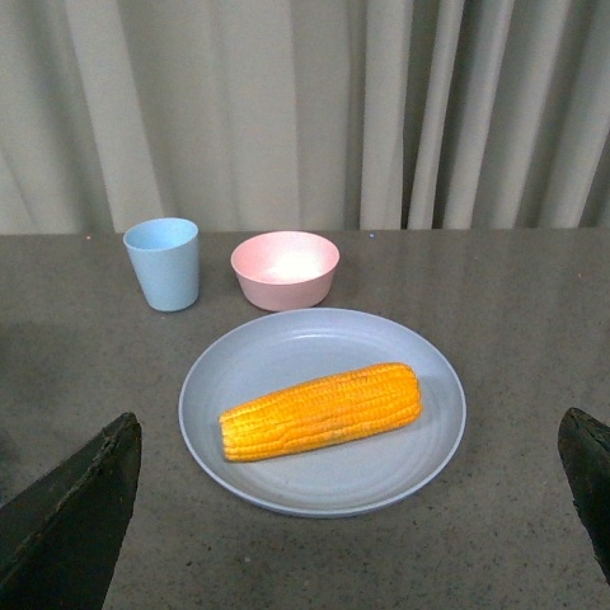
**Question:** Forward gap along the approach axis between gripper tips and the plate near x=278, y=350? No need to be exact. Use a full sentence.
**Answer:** Only counting the approach direction, the plate is forward of the fingertip plane by 13 in.

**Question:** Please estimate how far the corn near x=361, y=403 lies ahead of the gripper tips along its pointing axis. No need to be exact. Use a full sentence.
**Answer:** Along the gripper's pointing direction, the corn lies ahead of the fingertips by 8 in.

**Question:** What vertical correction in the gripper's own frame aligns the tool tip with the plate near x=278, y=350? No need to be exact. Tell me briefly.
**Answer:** Move the gripper 8 in down.

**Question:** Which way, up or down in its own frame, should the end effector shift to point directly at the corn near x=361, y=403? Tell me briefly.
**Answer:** Move the gripper down.

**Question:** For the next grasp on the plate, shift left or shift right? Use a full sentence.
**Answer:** The side of the gripper that the plate is on is the left.

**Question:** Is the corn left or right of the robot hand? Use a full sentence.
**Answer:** Relative to the gripper, the corn is on the right.

